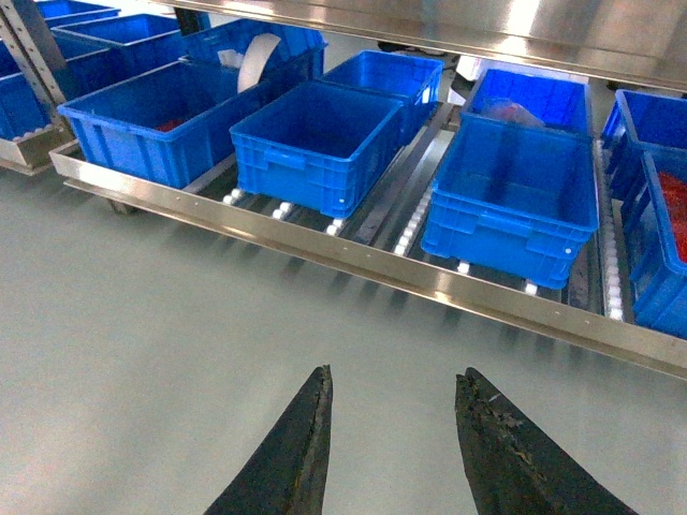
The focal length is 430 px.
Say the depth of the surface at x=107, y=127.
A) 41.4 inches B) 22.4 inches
A
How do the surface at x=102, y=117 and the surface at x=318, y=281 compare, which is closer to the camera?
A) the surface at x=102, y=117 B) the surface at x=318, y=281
A
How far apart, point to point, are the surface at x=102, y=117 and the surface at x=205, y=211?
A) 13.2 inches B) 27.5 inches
A
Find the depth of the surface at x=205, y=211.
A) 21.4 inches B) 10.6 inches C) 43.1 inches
C
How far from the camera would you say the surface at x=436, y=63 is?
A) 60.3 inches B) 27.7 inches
A
